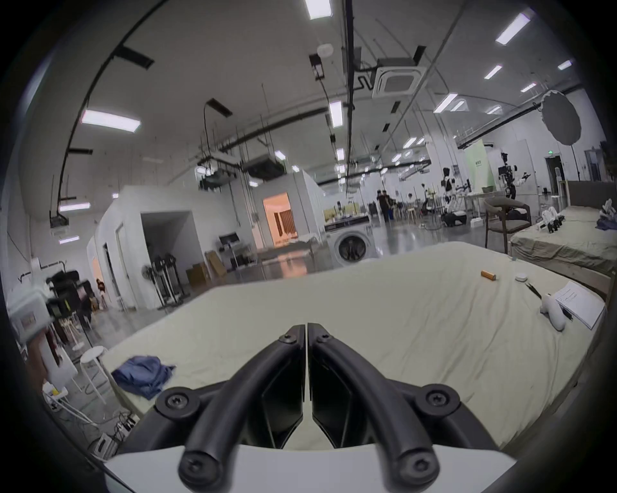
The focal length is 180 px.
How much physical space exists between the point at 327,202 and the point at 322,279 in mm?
7798

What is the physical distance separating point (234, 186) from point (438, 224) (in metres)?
7.577

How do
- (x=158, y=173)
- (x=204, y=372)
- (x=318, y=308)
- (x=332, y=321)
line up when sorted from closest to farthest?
(x=204, y=372), (x=332, y=321), (x=318, y=308), (x=158, y=173)

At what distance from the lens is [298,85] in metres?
4.334

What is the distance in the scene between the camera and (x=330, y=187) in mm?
8431

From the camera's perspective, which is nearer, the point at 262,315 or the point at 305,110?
the point at 262,315

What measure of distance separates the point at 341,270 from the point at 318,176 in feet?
28.496

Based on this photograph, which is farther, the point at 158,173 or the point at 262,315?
the point at 158,173

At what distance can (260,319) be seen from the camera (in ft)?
2.446

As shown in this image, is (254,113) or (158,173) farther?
(158,173)

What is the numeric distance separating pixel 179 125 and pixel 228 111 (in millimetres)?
1804

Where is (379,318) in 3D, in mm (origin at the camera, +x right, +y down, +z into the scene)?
(227, 234, 535)

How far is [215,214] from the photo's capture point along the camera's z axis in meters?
6.199

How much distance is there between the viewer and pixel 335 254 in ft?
7.698

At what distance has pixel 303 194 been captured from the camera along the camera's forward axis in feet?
23.758

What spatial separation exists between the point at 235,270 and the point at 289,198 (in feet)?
11.673

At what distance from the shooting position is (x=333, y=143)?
27.780ft

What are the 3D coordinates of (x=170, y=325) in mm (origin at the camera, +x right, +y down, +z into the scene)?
(-795, 452, 785)

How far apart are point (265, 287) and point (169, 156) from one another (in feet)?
27.388

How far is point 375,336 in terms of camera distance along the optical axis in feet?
1.492

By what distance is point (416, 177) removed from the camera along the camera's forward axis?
23.815 feet

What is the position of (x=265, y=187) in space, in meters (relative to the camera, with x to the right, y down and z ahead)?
(-1.848, -2.514, 7.401)

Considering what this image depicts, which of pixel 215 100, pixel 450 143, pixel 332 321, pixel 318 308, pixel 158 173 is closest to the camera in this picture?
pixel 332 321
